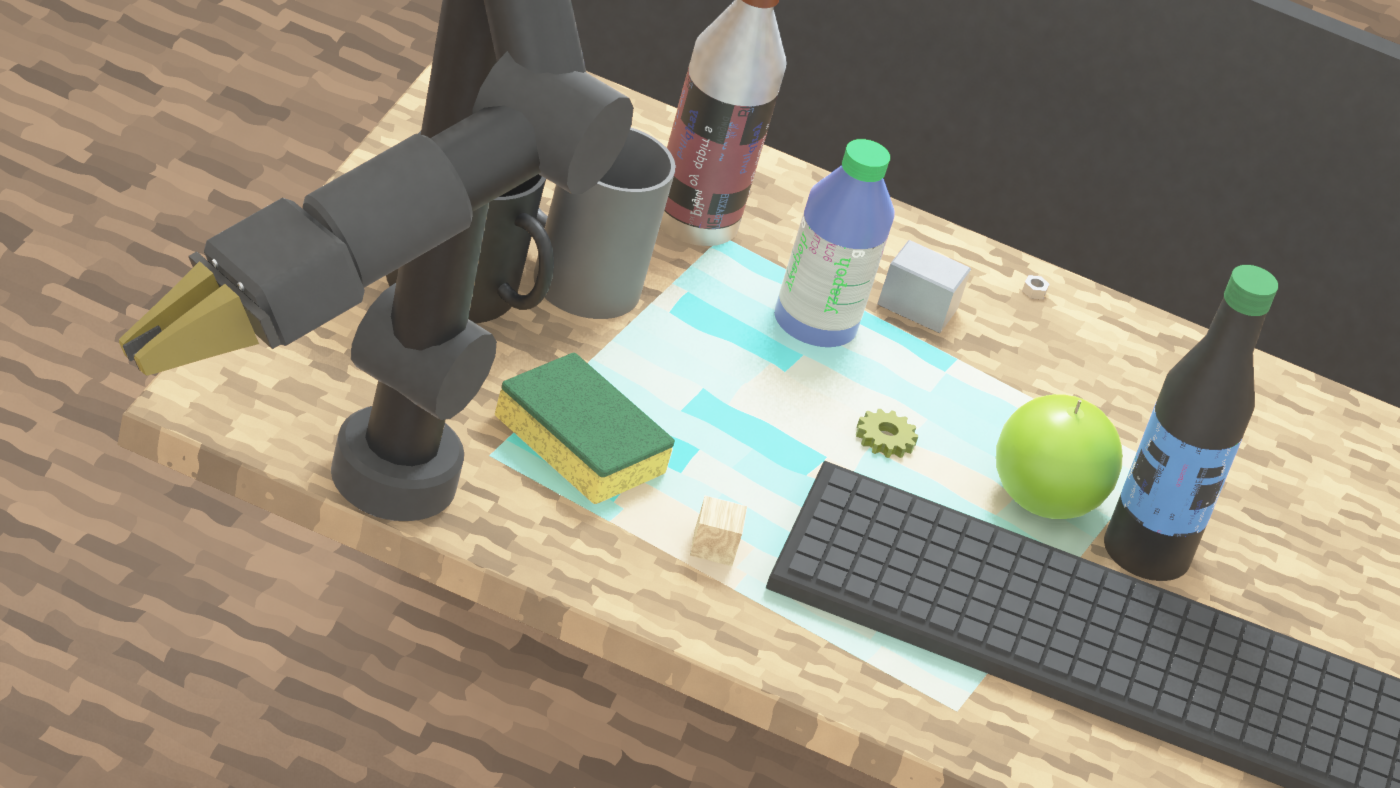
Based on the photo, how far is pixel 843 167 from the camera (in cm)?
263.0

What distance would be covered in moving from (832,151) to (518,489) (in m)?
0.672

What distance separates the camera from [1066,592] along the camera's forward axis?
253.1 cm

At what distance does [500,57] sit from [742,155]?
1.854ft

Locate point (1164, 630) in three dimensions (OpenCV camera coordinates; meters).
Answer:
(0.298, 0.152, 2.521)

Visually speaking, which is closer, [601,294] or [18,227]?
[601,294]

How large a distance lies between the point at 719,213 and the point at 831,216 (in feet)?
0.420

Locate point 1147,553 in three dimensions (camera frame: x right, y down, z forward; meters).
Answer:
(0.292, 0.104, 2.570)

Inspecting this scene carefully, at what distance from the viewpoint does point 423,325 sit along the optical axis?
2374mm

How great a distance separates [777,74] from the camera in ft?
8.785

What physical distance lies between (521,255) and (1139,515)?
443 mm

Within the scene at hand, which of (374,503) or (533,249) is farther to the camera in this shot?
(533,249)

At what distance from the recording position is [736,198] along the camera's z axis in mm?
2736

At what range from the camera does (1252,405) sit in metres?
2.512

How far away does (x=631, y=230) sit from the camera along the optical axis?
8.592ft

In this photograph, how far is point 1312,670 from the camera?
2522 mm

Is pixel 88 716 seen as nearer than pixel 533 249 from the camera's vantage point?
No
